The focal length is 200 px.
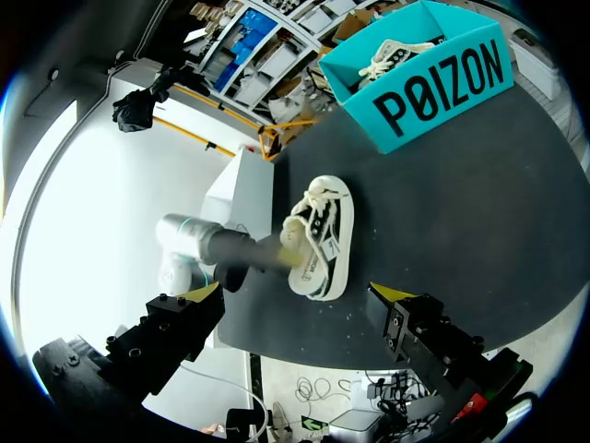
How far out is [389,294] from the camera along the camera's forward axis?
0.088 metres

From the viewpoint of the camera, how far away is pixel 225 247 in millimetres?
362

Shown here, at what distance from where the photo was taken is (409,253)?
0.271 meters

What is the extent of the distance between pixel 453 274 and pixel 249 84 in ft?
7.808

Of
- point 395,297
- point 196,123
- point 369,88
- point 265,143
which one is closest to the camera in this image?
point 395,297

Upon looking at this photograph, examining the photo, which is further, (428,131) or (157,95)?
(157,95)

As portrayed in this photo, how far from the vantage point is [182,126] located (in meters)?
1.846

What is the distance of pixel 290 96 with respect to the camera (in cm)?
204.3

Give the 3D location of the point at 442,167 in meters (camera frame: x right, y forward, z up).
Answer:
(0.251, 0.259, 0.089)

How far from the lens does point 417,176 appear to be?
295mm

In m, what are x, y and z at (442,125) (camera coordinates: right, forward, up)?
(0.283, 0.267, 0.181)

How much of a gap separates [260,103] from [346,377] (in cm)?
310.8

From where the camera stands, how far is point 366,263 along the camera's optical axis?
326 millimetres

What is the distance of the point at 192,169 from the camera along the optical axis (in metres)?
1.740

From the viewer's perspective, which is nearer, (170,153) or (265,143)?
(170,153)

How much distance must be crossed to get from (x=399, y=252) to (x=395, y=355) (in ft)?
0.829

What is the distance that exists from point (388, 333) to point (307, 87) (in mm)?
2239

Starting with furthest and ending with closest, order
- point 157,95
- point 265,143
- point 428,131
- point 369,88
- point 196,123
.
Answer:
point 265,143 > point 196,123 > point 157,95 > point 428,131 > point 369,88

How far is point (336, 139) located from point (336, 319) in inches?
17.28

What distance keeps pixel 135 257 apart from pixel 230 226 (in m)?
1.278

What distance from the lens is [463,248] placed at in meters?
0.203

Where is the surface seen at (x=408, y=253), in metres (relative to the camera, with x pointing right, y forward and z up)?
(0.179, 0.271, -0.054)

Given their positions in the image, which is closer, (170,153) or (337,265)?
(337,265)
